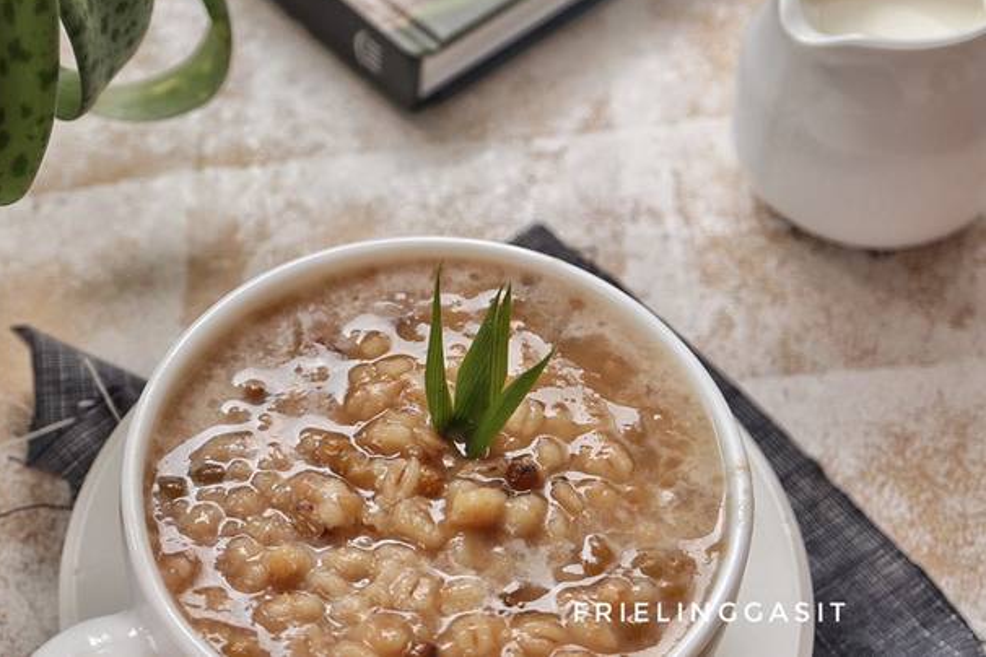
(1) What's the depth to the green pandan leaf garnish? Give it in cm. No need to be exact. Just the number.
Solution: 45
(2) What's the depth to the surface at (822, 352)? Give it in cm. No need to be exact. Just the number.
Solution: 58
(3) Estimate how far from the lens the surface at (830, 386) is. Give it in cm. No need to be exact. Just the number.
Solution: 57
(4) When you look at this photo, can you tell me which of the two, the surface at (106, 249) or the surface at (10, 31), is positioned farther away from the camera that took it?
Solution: surface at (106, 249)
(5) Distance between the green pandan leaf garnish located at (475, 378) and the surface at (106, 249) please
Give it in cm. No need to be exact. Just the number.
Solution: 17
